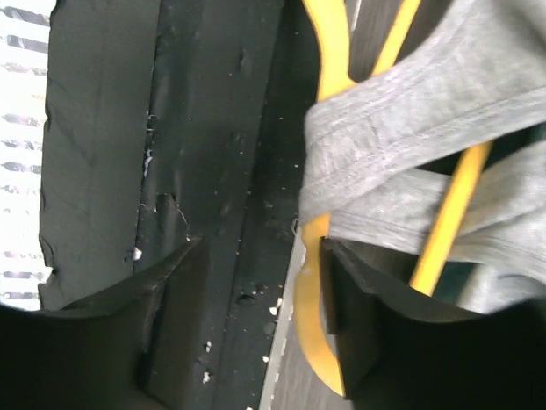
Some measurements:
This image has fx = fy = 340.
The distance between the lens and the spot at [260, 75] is 18 centimeters.
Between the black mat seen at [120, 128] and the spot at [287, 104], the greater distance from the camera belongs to the spot at [287, 104].
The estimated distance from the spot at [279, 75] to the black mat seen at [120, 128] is 9 centimeters.
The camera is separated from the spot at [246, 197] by 20 centimeters.
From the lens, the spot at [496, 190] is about 16 centimeters away.
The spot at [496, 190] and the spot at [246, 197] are 13 centimeters apart.
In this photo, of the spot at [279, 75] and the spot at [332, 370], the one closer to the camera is the spot at [332, 370].
